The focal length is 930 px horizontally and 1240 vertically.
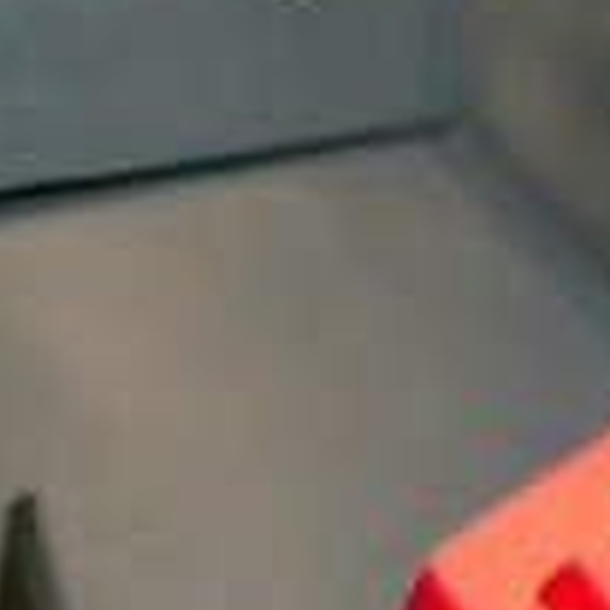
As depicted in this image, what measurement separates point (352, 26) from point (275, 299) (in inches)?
6.89

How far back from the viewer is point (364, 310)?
456 millimetres

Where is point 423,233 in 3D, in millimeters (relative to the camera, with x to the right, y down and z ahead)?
(68, -30, 522)

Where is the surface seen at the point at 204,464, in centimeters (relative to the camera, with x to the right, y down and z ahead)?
(-3.7, 4.5, 36.0)

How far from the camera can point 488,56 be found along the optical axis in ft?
1.994

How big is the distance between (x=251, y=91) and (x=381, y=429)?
16.7 centimetres

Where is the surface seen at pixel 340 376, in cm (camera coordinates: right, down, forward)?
(1.7, 2.4, 42.0)

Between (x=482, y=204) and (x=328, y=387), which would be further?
(x=482, y=204)

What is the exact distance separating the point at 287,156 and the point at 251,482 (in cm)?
19.3

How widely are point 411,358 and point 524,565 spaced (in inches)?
5.84

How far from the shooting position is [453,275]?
1.659ft

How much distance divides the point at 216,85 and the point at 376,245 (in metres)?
0.103

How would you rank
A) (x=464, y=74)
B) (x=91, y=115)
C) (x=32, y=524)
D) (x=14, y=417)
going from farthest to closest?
(x=464, y=74) > (x=91, y=115) > (x=14, y=417) > (x=32, y=524)

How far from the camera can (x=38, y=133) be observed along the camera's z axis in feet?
1.367

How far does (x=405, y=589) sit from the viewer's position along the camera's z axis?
1.163 feet

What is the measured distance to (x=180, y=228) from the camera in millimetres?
445

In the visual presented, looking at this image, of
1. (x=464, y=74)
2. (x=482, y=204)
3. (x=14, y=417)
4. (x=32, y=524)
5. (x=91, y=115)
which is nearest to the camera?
(x=32, y=524)

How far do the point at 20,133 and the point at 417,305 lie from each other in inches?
7.74

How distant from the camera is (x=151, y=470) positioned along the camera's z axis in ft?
1.145

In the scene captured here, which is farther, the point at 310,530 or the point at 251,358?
the point at 251,358

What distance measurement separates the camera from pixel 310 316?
1.439ft

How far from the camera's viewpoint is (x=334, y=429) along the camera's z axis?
39.8 cm

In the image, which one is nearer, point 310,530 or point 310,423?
point 310,530
